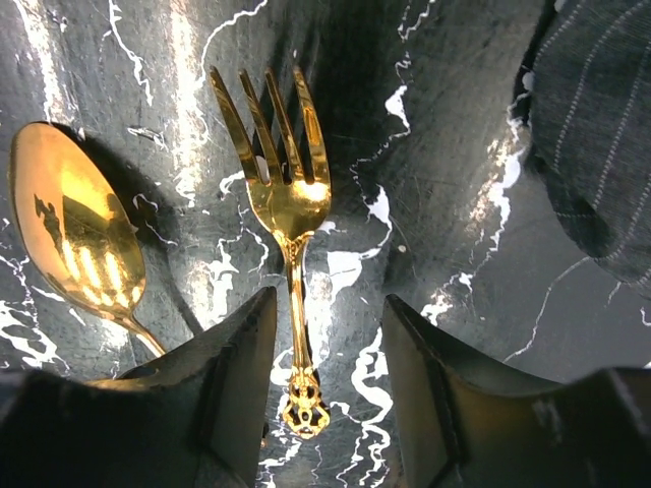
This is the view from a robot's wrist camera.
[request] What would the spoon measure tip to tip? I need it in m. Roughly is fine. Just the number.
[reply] 0.07
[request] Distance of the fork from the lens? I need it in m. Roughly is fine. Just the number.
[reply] 0.13
